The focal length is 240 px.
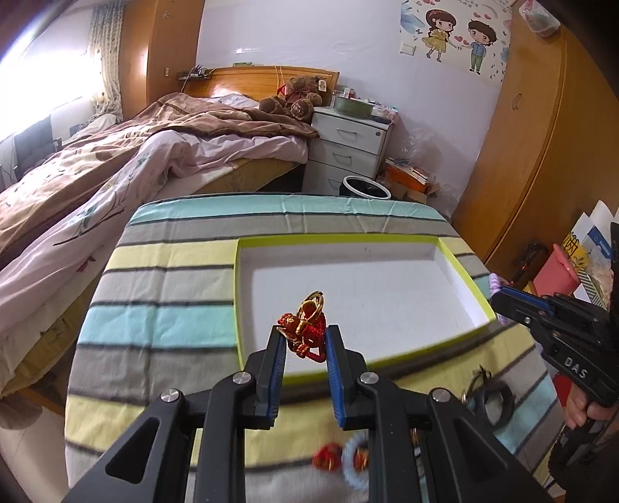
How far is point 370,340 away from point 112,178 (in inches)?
25.93

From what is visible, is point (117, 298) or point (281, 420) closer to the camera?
point (281, 420)

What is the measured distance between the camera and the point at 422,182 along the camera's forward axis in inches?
49.44

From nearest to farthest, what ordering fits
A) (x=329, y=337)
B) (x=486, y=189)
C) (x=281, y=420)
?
1. (x=329, y=337)
2. (x=281, y=420)
3. (x=486, y=189)

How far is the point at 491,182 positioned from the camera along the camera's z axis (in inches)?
34.80

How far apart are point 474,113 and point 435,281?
1.534 m

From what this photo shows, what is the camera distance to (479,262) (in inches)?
13.61

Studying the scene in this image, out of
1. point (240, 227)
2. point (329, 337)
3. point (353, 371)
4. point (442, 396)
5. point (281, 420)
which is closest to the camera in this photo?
point (442, 396)

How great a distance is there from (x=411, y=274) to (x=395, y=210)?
0.564ft

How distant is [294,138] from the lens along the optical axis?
1.026 metres

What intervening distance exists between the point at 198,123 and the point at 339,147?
70.9 cm

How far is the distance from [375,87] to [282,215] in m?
1.482

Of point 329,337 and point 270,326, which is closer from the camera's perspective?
point 329,337

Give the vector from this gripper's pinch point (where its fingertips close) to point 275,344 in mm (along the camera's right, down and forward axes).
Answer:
(-13, -3, -33)

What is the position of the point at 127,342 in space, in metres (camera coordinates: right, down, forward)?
(-0.164, 0.065, 0.165)

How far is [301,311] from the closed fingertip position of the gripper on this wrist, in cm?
1.4

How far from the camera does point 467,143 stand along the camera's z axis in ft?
3.720

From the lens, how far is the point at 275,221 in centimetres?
33.0

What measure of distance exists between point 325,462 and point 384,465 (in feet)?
0.408

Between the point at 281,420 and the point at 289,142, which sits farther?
the point at 289,142

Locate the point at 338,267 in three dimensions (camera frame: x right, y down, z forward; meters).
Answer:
(0.037, -0.004, 0.279)

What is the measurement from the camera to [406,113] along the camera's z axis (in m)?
1.199

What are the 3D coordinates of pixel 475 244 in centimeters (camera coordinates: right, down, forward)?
(82.3, -12.8, 94.9)

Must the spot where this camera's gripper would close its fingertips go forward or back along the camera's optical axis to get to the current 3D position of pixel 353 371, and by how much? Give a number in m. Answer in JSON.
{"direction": "back", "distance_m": 0.049}

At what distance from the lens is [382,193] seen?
113.1 cm

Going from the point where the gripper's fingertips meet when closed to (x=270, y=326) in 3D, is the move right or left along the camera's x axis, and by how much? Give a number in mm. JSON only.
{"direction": "left", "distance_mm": 33}

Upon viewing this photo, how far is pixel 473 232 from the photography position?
3.294 feet
